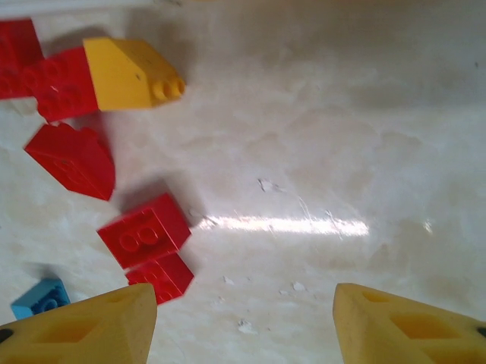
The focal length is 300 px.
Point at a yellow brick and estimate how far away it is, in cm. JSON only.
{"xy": [132, 77], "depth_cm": 13.3}
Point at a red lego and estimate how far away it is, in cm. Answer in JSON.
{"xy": [73, 155], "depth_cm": 15.7}
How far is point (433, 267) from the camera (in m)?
0.167
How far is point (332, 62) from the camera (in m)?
0.141
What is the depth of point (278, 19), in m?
0.139
